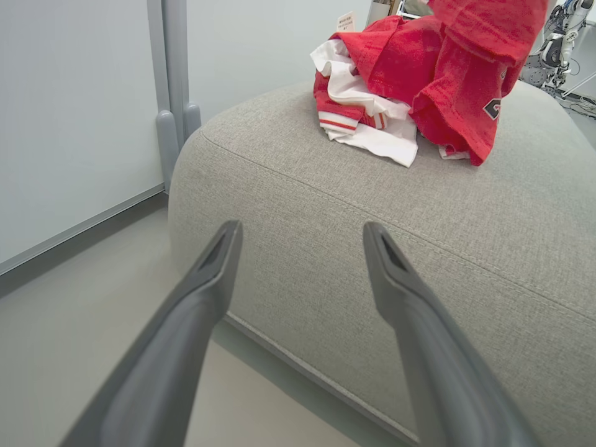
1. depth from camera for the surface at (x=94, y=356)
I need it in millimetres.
438 mm.
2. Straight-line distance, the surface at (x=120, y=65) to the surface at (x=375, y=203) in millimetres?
472 mm.
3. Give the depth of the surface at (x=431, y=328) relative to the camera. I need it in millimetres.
69 mm.
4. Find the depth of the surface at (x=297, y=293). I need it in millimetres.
310 mm.
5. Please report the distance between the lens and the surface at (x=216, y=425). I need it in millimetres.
402 mm.
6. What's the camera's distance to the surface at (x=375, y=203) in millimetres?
272 mm.
